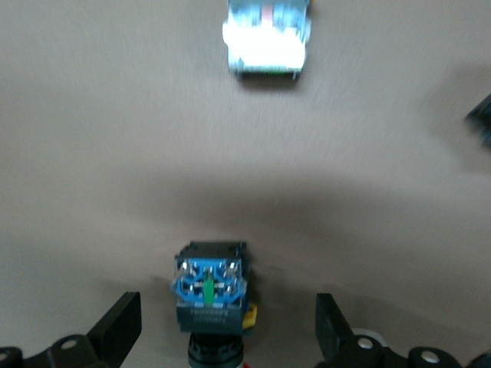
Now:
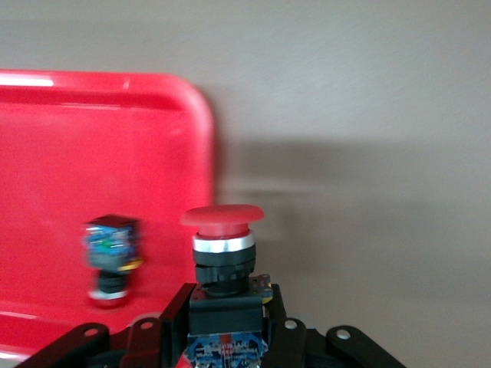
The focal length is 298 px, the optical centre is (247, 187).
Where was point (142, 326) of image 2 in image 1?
on the gripper
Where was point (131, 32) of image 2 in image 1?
out of view
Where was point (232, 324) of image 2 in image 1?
moved
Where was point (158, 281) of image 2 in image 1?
out of view
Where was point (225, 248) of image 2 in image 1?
out of view
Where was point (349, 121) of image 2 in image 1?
out of view
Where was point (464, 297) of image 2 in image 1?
[245, 167]
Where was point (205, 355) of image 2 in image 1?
moved
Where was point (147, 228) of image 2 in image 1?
out of view
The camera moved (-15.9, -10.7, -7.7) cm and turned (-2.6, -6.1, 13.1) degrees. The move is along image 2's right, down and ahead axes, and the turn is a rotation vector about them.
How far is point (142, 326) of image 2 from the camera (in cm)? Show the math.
In image 1: it moves with the camera, so can't triangulate
Depth ≈ 11.5 cm
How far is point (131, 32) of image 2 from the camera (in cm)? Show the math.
In image 1: out of view, so can't triangulate
Depth ≈ 22.8 cm
